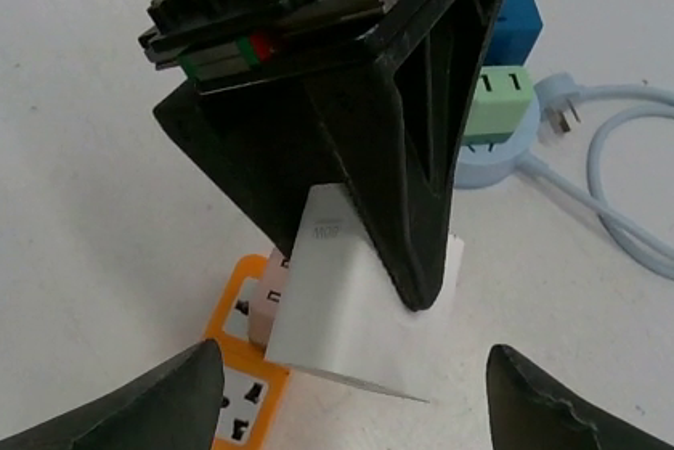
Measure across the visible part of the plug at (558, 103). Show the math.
True size ≈ 2.7 cm
Endpoints: (547, 111), (579, 90)
Size in pixels = √((579 − 547)² + (111 − 90)²) = 38 px
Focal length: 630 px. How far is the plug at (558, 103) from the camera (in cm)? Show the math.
Depth = focal length × true size / size in pixels = 630 × 2.7 / 38 = 44.8 cm
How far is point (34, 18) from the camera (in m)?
0.408
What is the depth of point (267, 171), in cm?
18.6
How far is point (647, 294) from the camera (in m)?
0.416
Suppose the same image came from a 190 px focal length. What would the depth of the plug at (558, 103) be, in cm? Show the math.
Depth = focal length × true size / size in pixels = 190 × 2.7 / 38 = 13.5 cm
